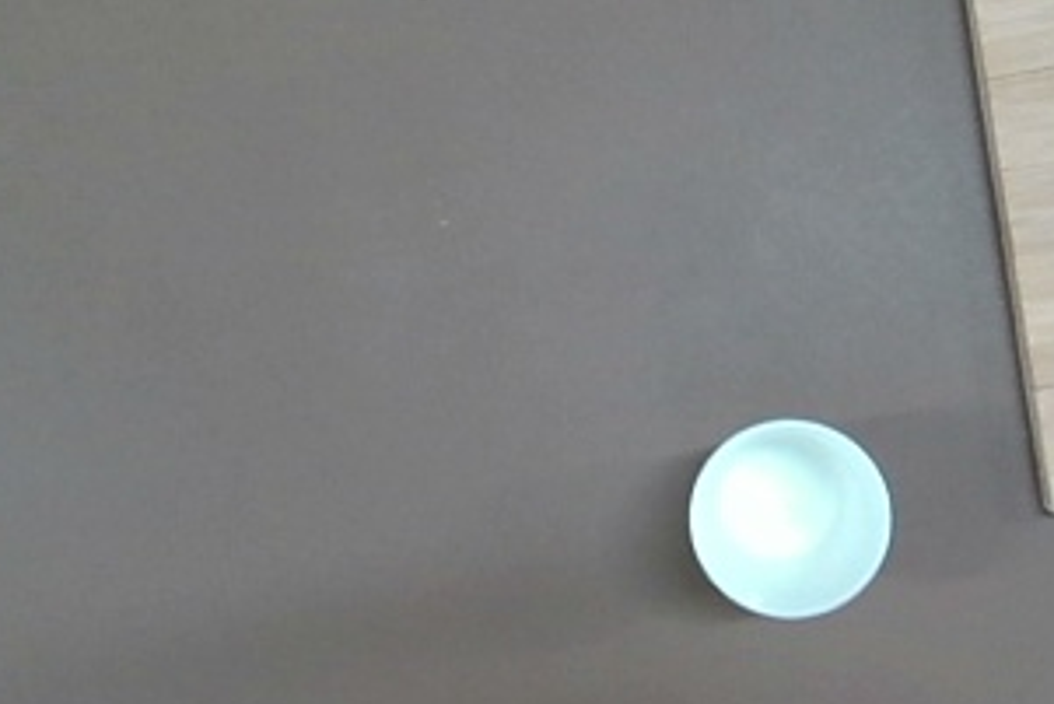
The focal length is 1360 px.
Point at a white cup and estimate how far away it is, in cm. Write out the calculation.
Location: (789, 520)
Opposite edges: (691, 520), (891, 520)
Size in the image = 891 − 691 = 200 px
Physical size ≈ 7.8 cm
Depth = focal length × physical size / size in the image = 1360 × 7.8 / 200 = 53.0 cm
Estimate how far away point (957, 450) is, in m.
0.59
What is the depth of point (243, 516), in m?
0.61
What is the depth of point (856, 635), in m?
0.60
